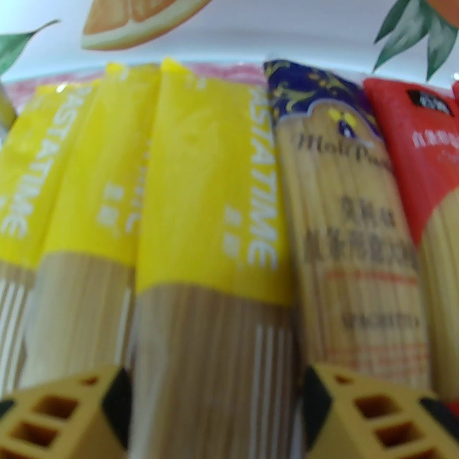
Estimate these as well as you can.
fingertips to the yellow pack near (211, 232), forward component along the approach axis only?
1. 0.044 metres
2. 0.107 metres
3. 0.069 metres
3
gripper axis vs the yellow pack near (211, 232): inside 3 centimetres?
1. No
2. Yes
2
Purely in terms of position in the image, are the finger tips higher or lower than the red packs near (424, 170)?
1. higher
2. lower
2
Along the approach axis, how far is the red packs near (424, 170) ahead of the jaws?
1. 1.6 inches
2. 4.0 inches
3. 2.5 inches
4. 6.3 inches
2
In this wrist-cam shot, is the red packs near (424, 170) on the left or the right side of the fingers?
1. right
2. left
1
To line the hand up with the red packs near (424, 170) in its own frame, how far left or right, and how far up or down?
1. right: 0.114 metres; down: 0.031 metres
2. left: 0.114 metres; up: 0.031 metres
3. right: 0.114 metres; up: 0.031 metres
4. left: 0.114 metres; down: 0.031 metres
3
